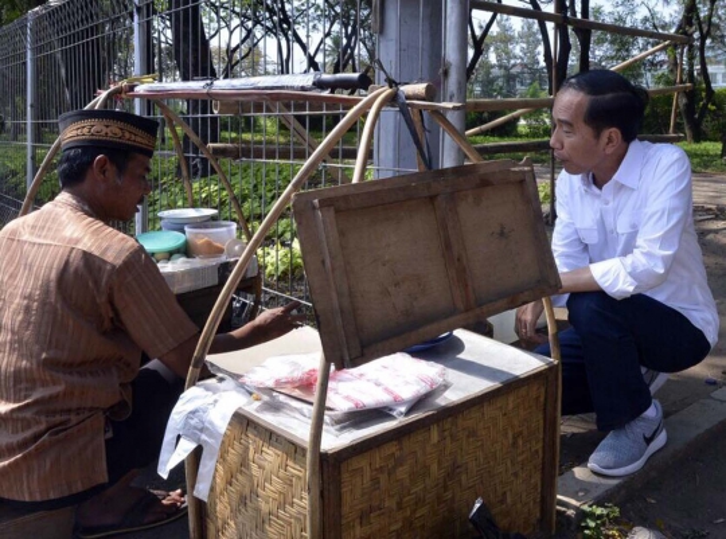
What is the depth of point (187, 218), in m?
3.867
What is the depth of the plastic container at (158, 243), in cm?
354.7
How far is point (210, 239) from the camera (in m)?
3.662
